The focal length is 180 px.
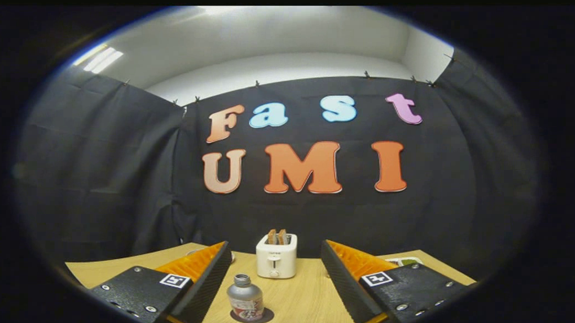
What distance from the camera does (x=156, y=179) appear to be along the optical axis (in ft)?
2.831

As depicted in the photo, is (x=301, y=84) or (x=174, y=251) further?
(x=301, y=84)

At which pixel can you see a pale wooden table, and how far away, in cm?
(298, 306), 31.8 cm

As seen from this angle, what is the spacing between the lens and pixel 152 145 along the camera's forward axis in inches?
33.82

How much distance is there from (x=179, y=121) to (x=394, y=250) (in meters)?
1.610

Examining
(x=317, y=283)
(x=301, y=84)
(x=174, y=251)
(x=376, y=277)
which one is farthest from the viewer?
(x=301, y=84)

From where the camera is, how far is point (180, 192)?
96.2 cm

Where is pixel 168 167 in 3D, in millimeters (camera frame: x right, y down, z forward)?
(-755, 23, 977)

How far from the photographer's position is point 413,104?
0.783 metres

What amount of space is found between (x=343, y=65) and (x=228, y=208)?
1479 millimetres

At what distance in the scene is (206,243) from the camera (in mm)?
894

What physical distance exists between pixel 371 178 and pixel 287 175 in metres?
0.401

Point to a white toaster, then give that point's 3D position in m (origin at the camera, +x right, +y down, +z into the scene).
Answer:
(276, 258), at (-0.029, 0.332, 0.468)

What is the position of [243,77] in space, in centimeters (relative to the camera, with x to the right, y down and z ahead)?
(-34.3, -82.3, 133.2)

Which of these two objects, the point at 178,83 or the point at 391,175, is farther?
the point at 178,83

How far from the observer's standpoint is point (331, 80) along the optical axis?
3.018 ft

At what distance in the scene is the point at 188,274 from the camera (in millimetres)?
71

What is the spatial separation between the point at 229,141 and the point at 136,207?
68.8 cm

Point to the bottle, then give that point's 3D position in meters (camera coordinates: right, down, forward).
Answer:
(245, 299), at (-0.064, 0.259, 0.205)

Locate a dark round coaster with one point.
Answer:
[265,317]

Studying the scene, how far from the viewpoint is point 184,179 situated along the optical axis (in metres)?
0.988
